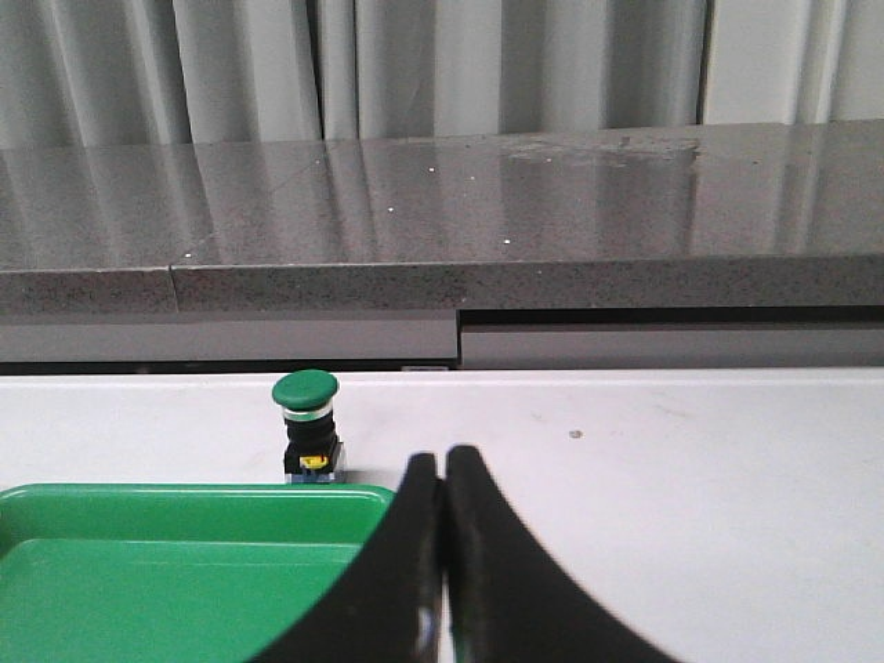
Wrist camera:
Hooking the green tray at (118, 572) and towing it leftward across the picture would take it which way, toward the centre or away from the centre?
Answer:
away from the centre
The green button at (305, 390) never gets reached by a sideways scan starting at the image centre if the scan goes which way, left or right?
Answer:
right
